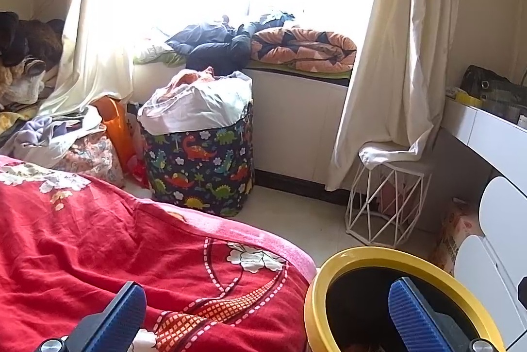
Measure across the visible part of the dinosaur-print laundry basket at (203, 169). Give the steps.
Actual size: about 50.2 cm
Edges: (146, 169), (252, 157)
Size in pixels = sqrt((252 - 146)^2 + (169 - 157)^2) = 107 px
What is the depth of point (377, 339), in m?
0.43
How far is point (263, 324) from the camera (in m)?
0.30
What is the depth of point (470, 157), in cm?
122.9
